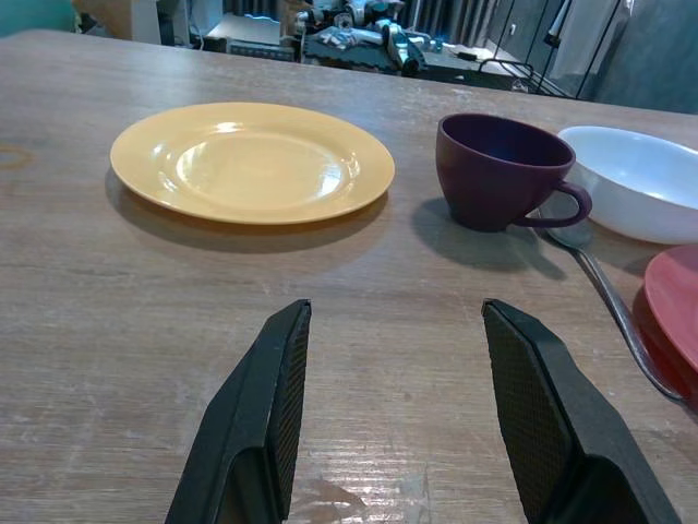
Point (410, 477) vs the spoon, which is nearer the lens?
Point (410, 477).

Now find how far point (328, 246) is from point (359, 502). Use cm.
15.7 cm.

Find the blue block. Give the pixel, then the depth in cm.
Not in view.

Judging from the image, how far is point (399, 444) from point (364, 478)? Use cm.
2.1 cm.

